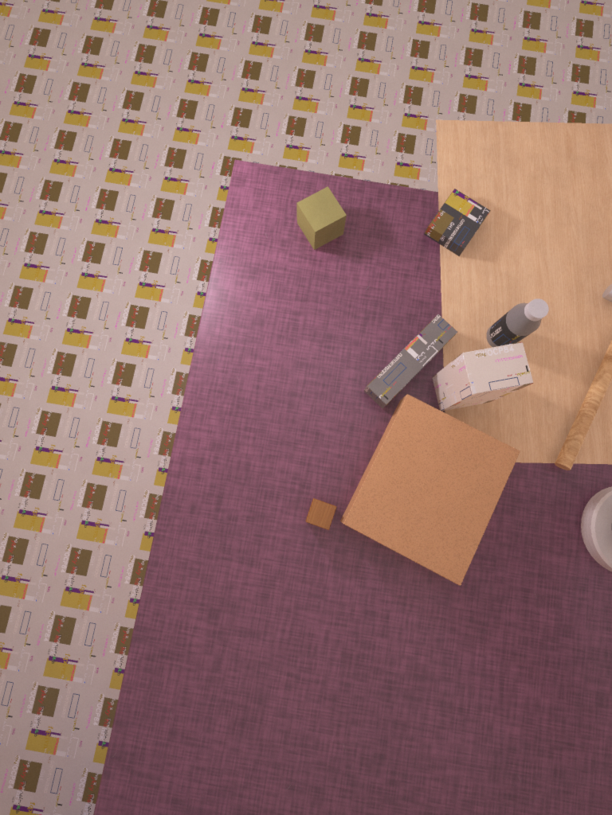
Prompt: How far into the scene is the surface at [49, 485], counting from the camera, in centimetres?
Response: That's 150.3 cm.

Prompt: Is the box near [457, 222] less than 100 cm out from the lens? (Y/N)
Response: Y.

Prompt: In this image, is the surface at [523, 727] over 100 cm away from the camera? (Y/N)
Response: N.

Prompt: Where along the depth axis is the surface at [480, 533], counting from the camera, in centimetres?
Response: 71.3 cm from the camera.

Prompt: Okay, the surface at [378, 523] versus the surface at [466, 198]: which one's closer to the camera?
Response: The surface at [378, 523], I think.

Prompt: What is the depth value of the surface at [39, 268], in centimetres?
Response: I'd estimate 162.2 cm.

